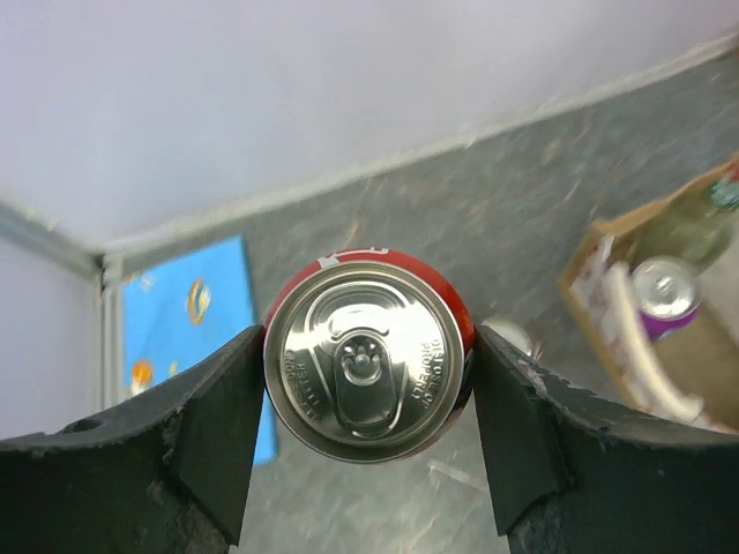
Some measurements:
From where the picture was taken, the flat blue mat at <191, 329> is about 561 millimeters away.
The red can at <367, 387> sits 120 millimeters from the camera.
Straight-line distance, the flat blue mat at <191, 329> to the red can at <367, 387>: 499 millimeters.
